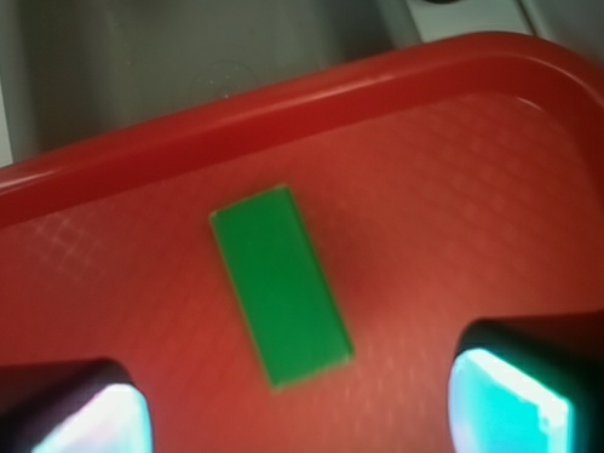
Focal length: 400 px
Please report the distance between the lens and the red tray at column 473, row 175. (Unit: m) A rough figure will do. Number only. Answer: 0.14
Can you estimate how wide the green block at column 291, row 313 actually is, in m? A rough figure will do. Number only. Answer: 0.03
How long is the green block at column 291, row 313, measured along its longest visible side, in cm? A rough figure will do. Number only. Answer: 6
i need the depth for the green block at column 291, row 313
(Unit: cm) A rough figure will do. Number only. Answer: 13
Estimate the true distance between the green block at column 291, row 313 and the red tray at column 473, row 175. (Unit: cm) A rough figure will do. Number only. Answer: 8
